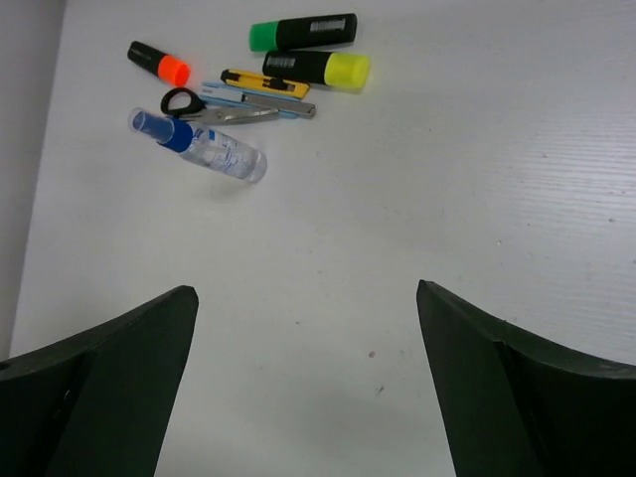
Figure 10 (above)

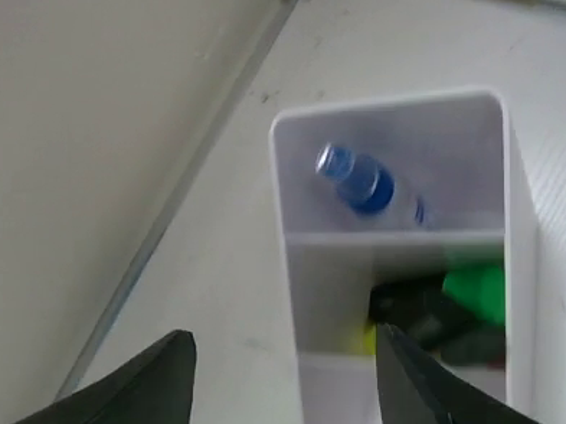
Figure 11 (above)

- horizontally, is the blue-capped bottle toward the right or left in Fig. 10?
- Left
